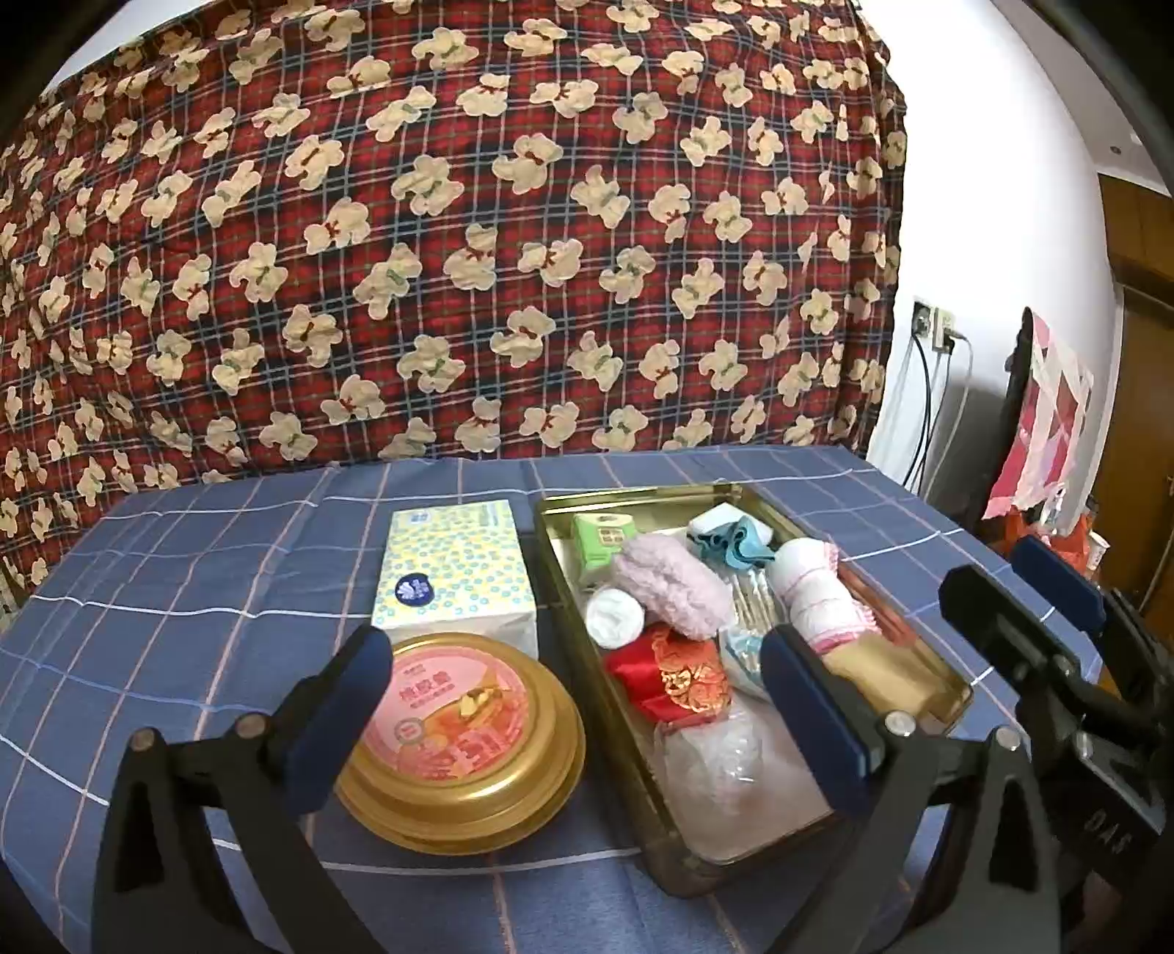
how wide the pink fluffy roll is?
3.5cm or so.
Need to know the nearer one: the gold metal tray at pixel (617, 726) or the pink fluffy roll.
The gold metal tray, it seems.
